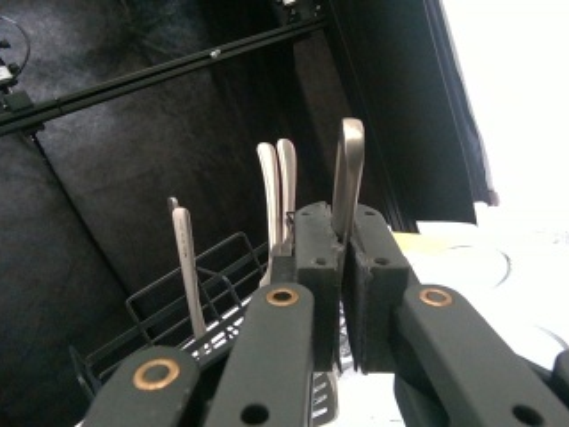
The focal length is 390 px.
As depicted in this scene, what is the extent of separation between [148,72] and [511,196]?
5.444ft

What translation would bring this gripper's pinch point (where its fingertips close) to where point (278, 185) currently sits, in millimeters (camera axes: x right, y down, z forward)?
(-19, -33, 261)

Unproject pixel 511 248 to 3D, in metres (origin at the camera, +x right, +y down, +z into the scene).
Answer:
(0.266, 0.041, 0.441)

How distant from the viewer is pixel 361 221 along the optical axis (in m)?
0.105

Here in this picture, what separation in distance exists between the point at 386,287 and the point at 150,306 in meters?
1.200

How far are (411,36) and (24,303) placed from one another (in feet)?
4.435

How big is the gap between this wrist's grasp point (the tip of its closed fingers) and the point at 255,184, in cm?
123.0

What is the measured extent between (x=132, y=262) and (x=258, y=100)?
0.662 m

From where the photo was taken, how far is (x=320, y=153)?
1516 mm

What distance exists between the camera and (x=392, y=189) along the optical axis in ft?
5.036

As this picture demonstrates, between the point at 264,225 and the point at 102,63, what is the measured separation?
686mm

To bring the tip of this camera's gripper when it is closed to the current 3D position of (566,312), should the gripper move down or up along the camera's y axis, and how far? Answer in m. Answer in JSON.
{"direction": "down", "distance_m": 0.075}

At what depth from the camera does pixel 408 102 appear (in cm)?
134.5

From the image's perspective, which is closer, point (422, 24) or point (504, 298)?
point (504, 298)

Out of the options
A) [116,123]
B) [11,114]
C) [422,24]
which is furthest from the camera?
[422,24]

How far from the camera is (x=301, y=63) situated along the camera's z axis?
1429 millimetres

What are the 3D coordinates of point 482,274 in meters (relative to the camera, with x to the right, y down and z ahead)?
(0.205, 0.064, 0.390)

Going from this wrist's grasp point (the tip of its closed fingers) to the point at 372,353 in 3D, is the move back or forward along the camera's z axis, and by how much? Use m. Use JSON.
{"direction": "back", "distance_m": 0.028}

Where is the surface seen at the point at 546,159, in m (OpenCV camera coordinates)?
(1.122, -0.232, 1.595)

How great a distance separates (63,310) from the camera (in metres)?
1.041

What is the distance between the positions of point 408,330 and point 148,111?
1.175 metres

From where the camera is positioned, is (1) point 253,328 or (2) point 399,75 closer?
(1) point 253,328

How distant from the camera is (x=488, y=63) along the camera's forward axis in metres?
1.591

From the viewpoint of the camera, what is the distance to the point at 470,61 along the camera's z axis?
1.644 m

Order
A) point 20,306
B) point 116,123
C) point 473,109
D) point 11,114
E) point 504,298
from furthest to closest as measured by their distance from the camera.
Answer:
1. point 473,109
2. point 116,123
3. point 20,306
4. point 11,114
5. point 504,298

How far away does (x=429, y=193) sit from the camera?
1468mm

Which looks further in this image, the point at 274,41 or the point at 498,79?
the point at 498,79
